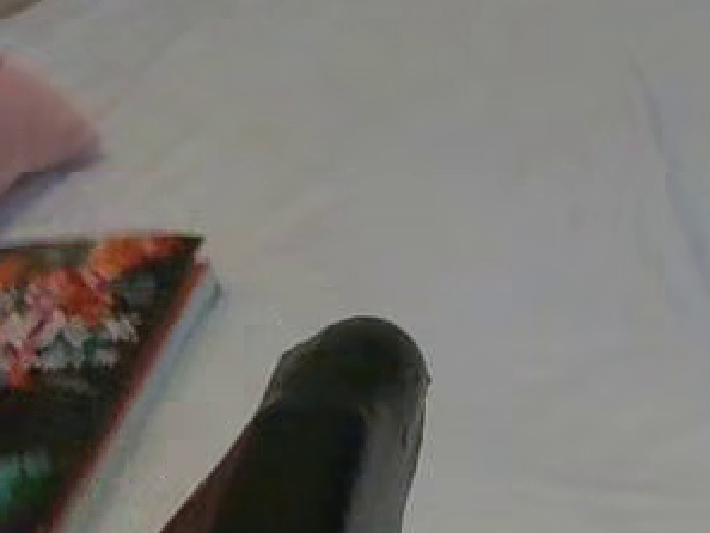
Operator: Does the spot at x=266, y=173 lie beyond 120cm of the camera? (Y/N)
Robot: N
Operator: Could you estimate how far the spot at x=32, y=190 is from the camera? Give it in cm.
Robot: 57.2cm from the camera.
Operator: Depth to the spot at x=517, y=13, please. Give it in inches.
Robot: That's 32.4in.
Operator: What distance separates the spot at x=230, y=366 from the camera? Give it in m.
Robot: That's 0.418m.
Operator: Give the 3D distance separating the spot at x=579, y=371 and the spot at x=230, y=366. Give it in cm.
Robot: roughly 14.4cm
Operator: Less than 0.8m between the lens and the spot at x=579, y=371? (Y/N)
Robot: Y
